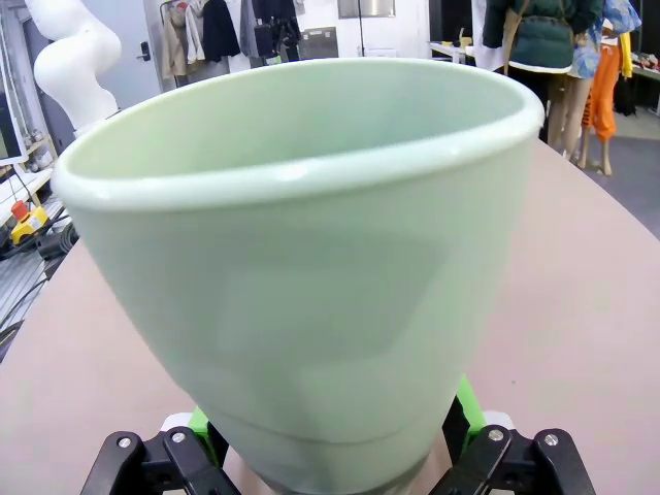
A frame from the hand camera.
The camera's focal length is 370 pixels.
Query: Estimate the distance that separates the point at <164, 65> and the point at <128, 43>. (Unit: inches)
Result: 18.3 in
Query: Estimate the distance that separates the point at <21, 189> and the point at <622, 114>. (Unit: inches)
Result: 212.7 in
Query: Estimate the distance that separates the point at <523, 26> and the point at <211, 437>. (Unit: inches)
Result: 72.7 in
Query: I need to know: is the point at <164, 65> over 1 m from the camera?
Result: yes
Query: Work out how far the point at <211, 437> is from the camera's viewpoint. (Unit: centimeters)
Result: 10.4 cm
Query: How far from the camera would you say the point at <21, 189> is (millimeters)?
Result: 803 mm
